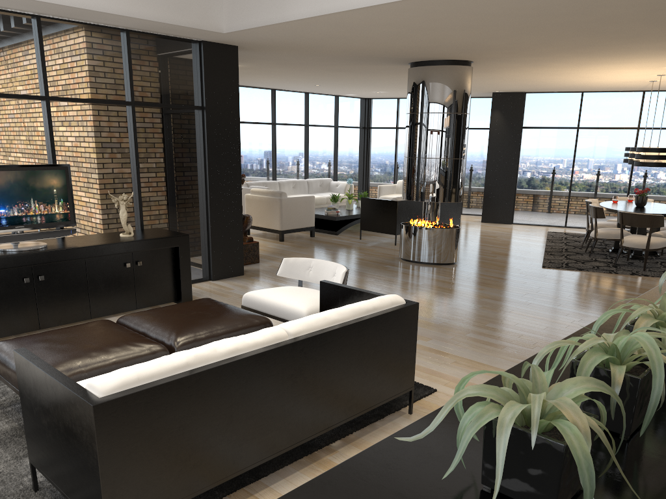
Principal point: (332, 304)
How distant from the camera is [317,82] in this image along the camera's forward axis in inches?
418

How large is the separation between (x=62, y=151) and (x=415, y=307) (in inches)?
161

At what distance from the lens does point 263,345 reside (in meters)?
2.70

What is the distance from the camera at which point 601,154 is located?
38.3 feet

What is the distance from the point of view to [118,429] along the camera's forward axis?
7.14 ft

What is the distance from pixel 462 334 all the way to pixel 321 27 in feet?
10.6

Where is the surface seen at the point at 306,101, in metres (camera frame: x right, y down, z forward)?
(-0.61, -4.58, 12.92)

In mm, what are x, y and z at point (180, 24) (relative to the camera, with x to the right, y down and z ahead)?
(-1470, -2703, 5534)

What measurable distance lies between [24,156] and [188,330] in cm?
293

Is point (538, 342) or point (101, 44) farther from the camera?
point (101, 44)

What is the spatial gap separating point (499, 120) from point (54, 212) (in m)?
9.70

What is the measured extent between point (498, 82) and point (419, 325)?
650 cm

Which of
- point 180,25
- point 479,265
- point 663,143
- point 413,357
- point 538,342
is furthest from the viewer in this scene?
point 663,143

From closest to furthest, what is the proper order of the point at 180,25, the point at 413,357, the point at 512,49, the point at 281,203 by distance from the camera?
the point at 413,357, the point at 180,25, the point at 512,49, the point at 281,203

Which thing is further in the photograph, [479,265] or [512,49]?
[479,265]

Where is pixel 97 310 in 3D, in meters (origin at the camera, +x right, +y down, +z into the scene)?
(-2.24, 0.05, 5.45)

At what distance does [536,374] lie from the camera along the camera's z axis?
3.51 feet

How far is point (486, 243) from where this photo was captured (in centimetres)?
1007

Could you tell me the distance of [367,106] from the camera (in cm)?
1426

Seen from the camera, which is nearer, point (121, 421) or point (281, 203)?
point (121, 421)

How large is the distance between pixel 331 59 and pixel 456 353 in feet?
15.6

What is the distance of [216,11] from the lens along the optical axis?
578 cm

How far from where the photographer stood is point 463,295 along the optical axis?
6.60 meters
